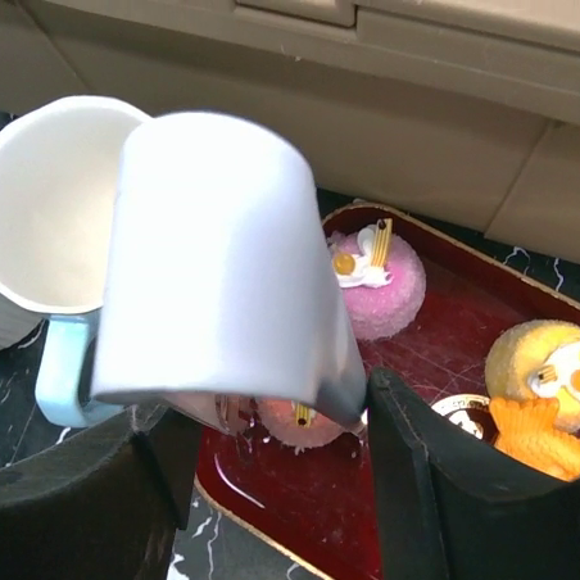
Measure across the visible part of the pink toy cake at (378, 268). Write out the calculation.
Real span ≈ 5.3 cm
Endpoints: (366, 227), (398, 331)
Span in the image = √((398 - 366)² + (331 - 227)²) = 109 px
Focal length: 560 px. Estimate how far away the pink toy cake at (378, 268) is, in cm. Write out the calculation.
Distance from the camera = focal length × real span / span in the image = 560 × 5.3 / 109 = 27.2 cm
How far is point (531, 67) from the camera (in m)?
0.124
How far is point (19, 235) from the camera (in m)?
0.196
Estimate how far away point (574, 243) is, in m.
0.255
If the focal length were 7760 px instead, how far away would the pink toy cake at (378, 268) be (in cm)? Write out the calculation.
Distance from the camera = focal length × real span / span in the image = 7760 × 5.3 / 109 = 377.3 cm
